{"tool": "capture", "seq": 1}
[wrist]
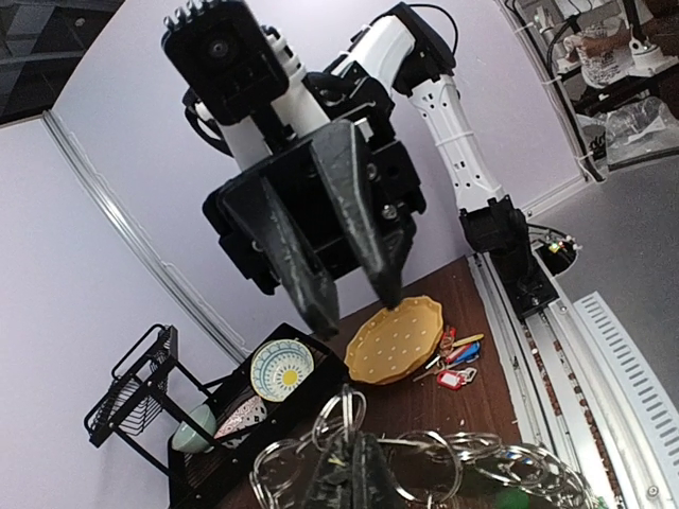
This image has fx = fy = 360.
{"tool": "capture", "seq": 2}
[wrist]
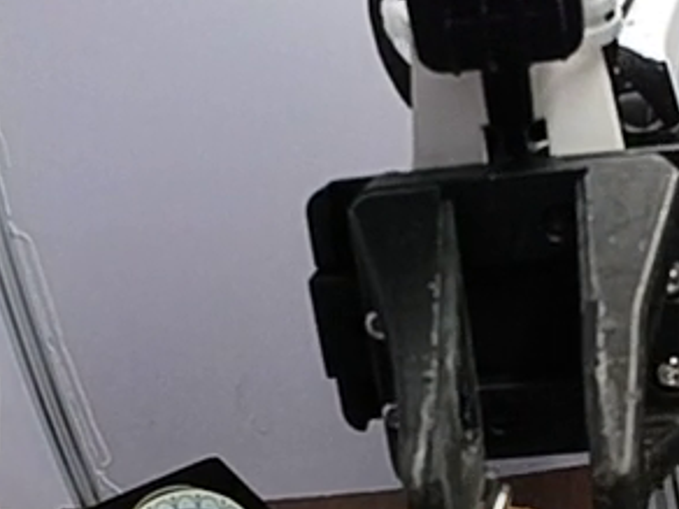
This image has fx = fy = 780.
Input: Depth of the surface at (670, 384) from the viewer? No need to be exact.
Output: 156 mm
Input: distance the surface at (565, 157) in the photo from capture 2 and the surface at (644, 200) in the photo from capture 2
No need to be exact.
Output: 39 mm
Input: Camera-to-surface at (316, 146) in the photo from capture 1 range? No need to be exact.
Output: 137 mm
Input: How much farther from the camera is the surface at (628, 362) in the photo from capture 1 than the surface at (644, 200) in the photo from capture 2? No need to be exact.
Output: 160 mm
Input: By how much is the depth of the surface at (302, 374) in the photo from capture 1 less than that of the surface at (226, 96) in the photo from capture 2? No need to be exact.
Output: 162 mm
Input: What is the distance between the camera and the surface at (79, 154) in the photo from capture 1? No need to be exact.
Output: 753 mm
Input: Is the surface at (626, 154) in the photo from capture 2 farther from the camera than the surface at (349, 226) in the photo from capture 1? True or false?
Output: true
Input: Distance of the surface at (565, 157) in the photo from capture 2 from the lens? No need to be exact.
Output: 175 mm
